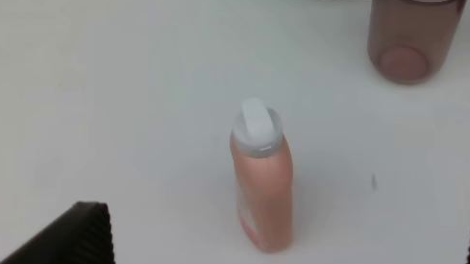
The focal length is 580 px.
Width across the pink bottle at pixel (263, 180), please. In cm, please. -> approximately 3.4 centimetres
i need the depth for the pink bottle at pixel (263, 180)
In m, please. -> approximately 0.319 metres
